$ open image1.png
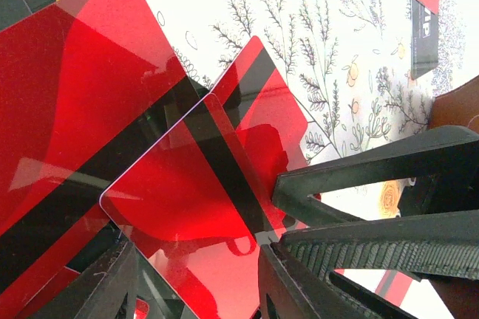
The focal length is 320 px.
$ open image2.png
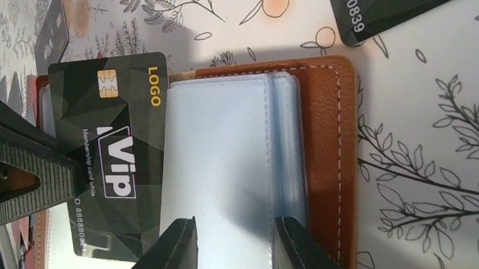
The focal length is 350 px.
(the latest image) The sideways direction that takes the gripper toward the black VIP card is left.
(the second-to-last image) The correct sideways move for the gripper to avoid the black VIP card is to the left.
